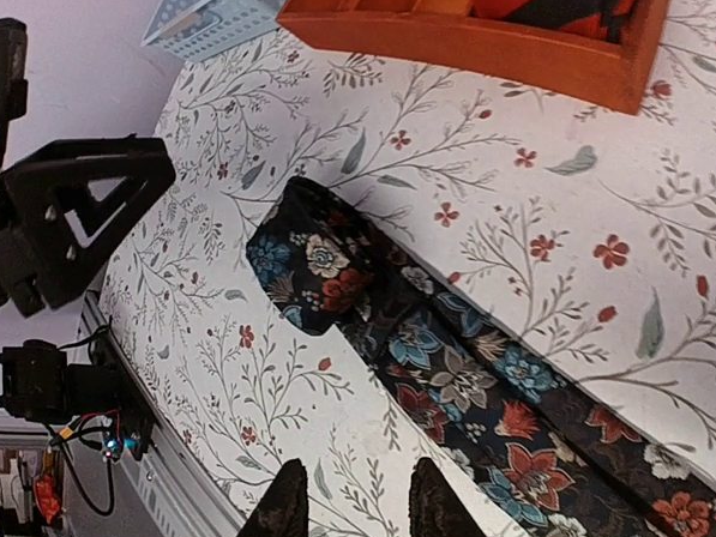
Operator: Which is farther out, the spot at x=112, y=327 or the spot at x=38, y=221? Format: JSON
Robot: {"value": "spot at x=112, y=327"}
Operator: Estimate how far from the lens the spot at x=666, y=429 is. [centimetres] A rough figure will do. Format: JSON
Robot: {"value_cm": 14}
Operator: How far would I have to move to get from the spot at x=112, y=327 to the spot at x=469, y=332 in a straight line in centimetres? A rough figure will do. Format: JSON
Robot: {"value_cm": 48}
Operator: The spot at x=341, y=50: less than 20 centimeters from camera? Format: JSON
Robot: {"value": false}
